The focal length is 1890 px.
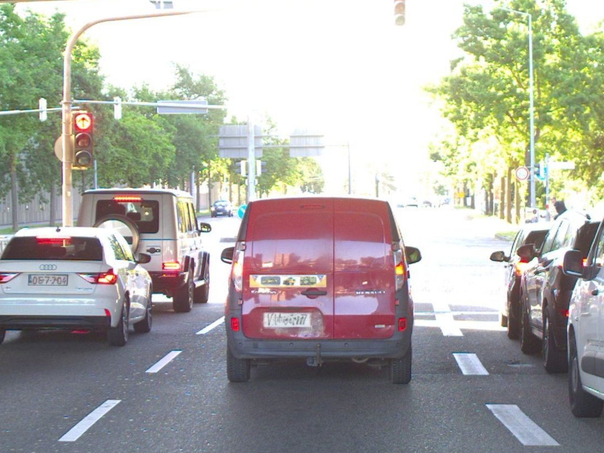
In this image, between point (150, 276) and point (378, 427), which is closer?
point (378, 427)

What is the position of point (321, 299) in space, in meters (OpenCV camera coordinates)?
(0.18, 0.67, 17.40)

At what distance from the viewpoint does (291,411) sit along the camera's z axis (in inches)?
609

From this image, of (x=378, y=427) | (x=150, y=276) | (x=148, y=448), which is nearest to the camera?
(x=148, y=448)

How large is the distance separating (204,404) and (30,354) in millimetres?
5767

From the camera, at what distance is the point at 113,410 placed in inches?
605

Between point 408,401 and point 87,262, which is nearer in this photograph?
point 408,401

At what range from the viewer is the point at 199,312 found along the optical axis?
98.5 feet

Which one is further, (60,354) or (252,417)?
(60,354)

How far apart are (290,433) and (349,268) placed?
3649 millimetres

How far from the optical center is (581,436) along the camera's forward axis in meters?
14.0

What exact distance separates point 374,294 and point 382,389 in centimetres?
97

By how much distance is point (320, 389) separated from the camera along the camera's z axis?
1757cm

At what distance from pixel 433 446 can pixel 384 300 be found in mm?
4252

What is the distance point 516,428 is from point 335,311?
10.7 feet

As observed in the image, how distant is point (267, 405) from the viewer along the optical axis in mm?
16221

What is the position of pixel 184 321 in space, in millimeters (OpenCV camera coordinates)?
(-1755, 1401, 28206)

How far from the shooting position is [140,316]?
22.7 meters

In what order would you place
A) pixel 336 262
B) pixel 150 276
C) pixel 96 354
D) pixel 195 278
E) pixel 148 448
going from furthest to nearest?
pixel 195 278 > pixel 150 276 > pixel 96 354 > pixel 336 262 > pixel 148 448

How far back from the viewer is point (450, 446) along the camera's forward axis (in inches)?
522

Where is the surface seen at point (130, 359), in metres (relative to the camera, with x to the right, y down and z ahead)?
(-1.90, 1.46, 20.93)

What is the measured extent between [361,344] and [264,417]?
245 cm

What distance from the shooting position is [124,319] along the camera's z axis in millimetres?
22258
